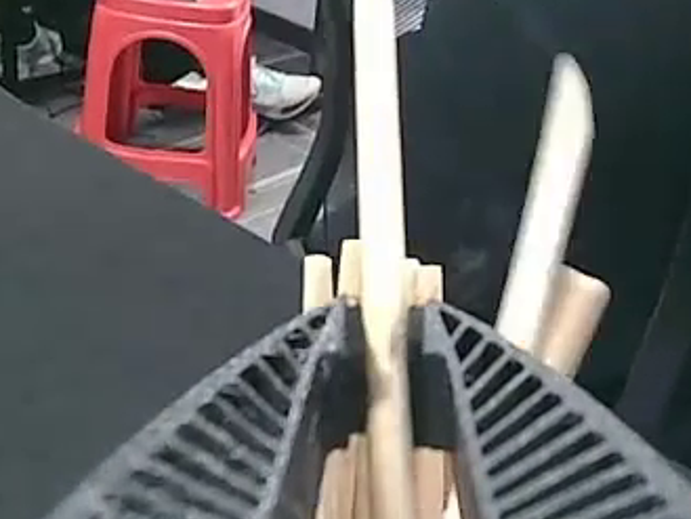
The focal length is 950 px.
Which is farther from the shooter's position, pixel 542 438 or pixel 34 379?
pixel 34 379

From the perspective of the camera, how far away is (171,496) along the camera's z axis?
9.6 cm

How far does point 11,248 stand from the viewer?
473 mm

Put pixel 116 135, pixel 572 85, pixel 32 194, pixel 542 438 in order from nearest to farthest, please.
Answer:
pixel 542 438, pixel 32 194, pixel 572 85, pixel 116 135

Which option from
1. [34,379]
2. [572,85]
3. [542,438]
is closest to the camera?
[542,438]

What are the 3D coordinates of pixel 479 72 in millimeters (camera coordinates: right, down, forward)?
(103, -144, 720)

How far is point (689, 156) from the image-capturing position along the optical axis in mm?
681

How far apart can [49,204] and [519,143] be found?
0.377m

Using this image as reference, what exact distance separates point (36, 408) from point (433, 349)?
29.7 cm

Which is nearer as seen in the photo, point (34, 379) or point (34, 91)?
point (34, 379)

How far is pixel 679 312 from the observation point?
0.782 meters

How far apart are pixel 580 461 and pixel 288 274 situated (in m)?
0.379

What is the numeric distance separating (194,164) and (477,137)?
890 mm

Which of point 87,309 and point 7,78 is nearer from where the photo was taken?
point 87,309

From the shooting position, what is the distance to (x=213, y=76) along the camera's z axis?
1.494 metres

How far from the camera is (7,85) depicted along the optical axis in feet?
6.030

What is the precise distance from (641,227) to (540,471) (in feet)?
2.258

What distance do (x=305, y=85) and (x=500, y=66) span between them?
1.214 metres

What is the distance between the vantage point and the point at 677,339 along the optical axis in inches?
31.69

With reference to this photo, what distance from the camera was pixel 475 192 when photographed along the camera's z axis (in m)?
0.794

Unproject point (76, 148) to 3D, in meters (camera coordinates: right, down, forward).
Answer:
(-0.150, -0.063, 0.551)

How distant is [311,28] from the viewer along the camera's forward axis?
202.2 cm

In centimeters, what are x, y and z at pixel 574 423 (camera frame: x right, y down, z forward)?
(2.5, 1.8, 10.4)
